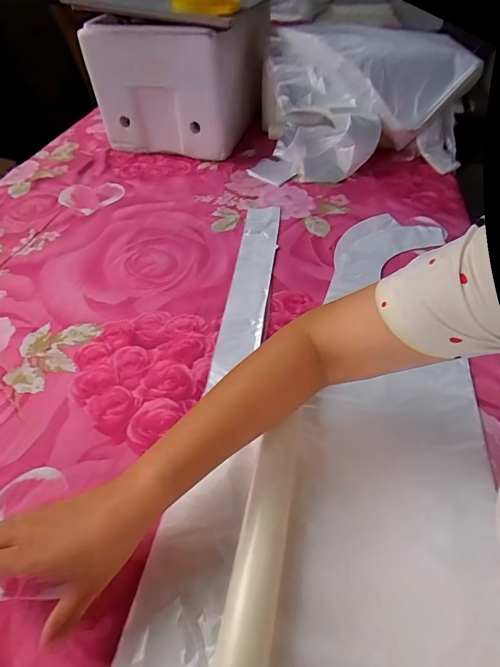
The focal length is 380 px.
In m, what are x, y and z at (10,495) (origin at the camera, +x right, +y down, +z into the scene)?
(-0.233, 0.158, 0.374)

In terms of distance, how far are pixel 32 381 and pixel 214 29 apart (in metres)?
0.679

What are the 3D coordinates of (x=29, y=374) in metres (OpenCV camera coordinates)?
(-0.271, 0.050, 0.472)

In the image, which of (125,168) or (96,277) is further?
(125,168)

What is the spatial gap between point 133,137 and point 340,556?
35.42 inches

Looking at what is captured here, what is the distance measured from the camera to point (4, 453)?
40.1 centimetres

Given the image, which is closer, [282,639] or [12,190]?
[282,639]

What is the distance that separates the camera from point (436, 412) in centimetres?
43.1

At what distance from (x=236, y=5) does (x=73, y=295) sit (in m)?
0.663

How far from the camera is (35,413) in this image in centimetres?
43.7

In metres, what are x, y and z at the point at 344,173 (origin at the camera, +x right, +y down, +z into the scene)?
(0.194, -0.330, 0.791)

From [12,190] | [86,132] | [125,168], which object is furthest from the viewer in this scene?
[86,132]

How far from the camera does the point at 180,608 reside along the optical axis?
1.031 ft

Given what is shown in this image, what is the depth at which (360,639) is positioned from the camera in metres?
0.300

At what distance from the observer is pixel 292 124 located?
838 millimetres

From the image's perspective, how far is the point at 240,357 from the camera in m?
0.489

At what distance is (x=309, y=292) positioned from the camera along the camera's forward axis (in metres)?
0.570

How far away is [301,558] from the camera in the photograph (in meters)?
0.332

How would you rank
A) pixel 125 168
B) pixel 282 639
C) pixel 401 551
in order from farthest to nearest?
pixel 125 168
pixel 401 551
pixel 282 639

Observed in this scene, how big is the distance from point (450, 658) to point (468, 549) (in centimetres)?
8.5

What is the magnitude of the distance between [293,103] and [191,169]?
0.262 metres

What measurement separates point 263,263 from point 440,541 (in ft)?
1.405
